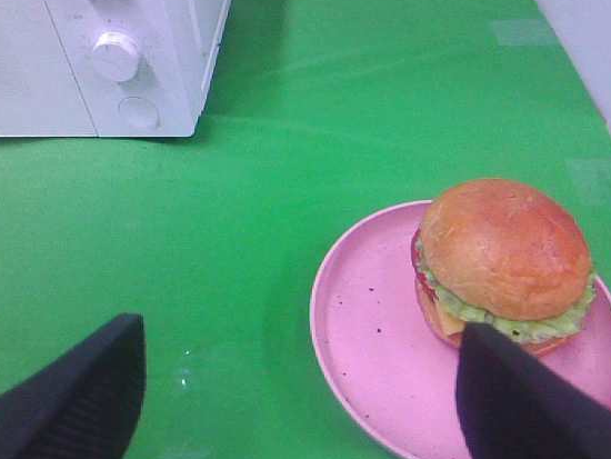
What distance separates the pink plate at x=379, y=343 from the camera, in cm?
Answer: The pink plate at x=379, y=343 sits about 38.9 centimeters away.
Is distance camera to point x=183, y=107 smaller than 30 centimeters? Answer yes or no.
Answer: no
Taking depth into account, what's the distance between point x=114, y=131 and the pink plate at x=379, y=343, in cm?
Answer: Somewhere around 31.5 centimeters.
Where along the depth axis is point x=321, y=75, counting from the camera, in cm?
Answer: Close to 60.6 centimeters.
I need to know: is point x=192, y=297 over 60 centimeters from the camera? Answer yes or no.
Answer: no
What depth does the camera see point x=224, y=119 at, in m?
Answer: Close to 0.561 meters.
